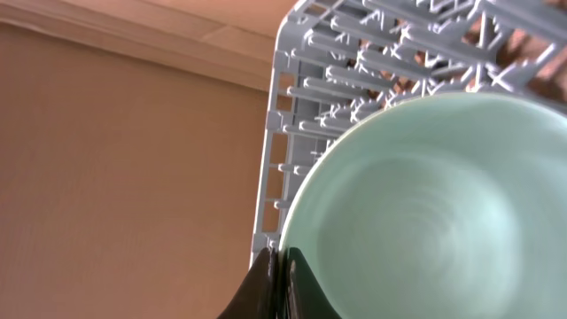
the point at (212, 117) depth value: 58.2 centimetres
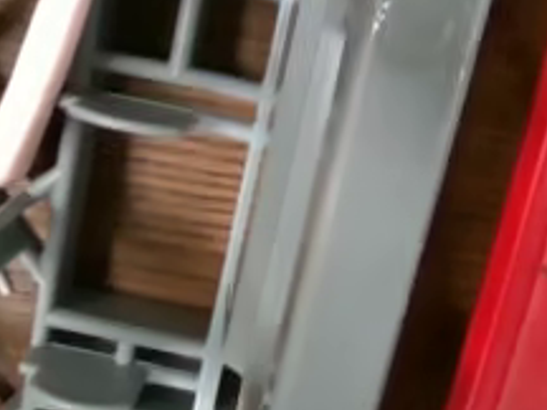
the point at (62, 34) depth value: 14.2 centimetres
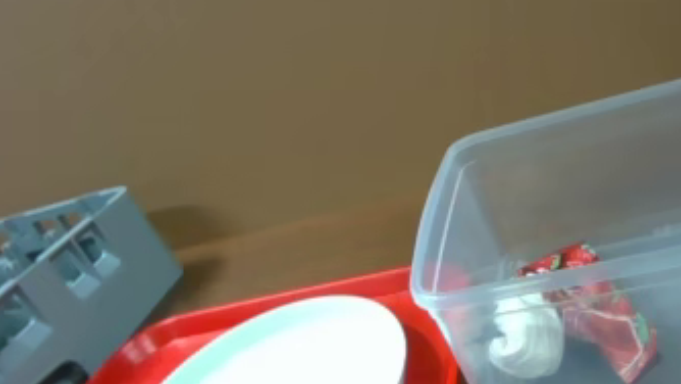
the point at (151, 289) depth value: 65.1 centimetres
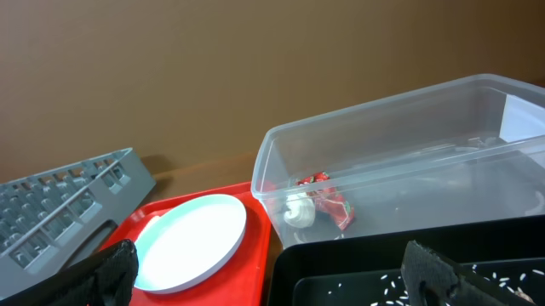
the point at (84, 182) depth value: 67.4 centimetres
